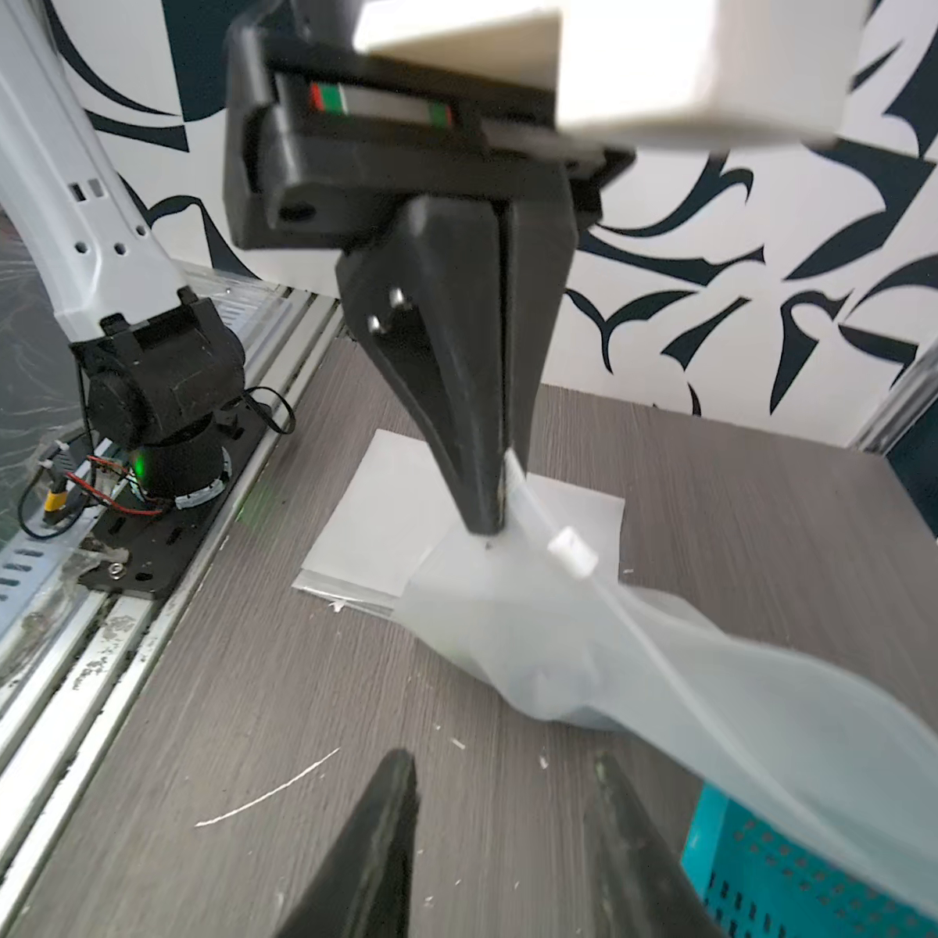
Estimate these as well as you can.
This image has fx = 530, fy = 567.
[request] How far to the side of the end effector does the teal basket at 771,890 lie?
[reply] 154 mm right to line up with the teal basket at 771,890.
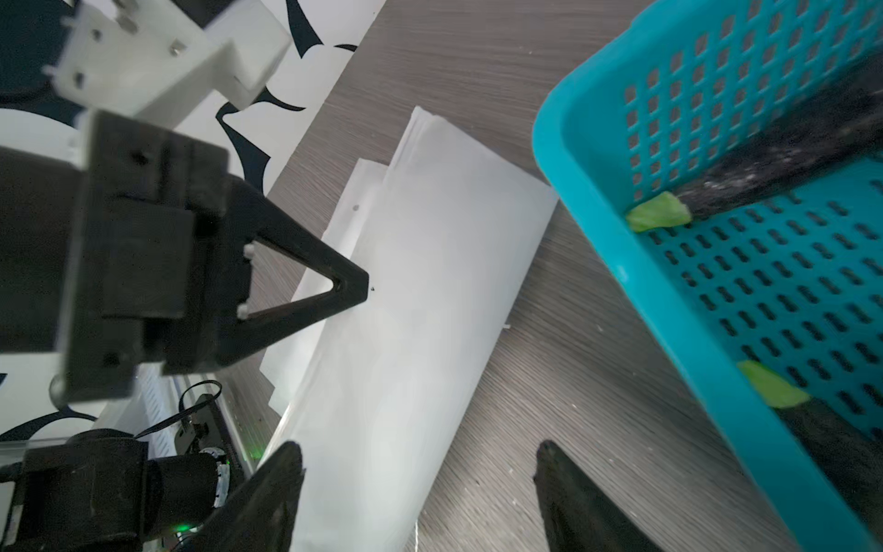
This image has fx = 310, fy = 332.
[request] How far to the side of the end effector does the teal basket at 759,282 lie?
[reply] 182 mm right to line up with the teal basket at 759,282.
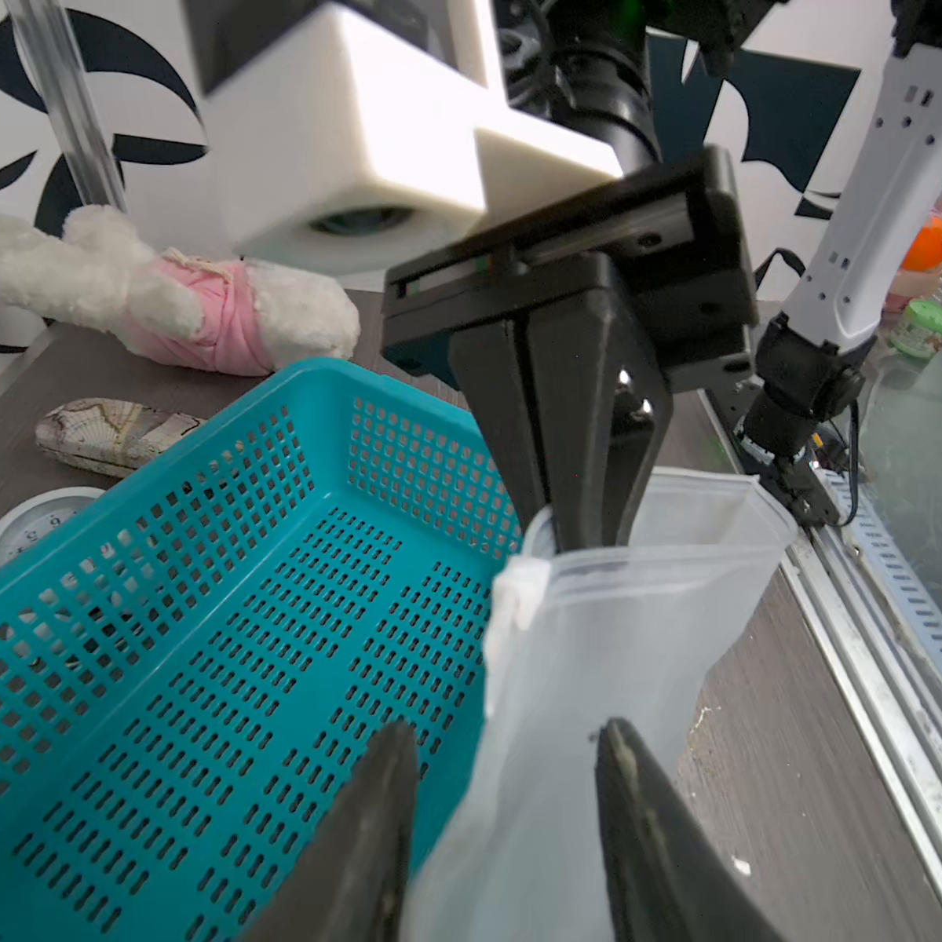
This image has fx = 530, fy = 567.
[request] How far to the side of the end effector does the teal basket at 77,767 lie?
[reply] 232 mm left to line up with the teal basket at 77,767.
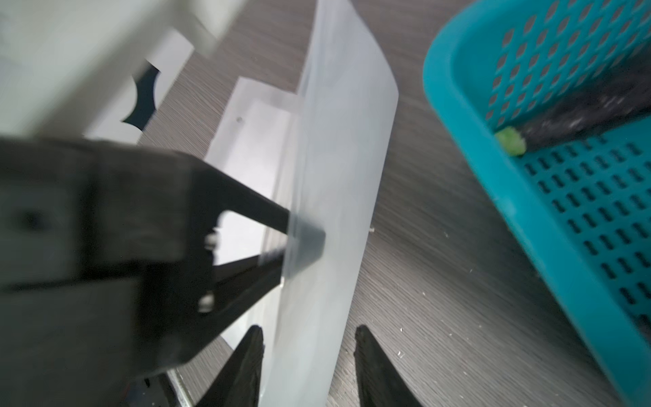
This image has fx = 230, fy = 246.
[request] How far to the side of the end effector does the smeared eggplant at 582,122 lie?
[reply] 172 mm right to line up with the smeared eggplant at 582,122.
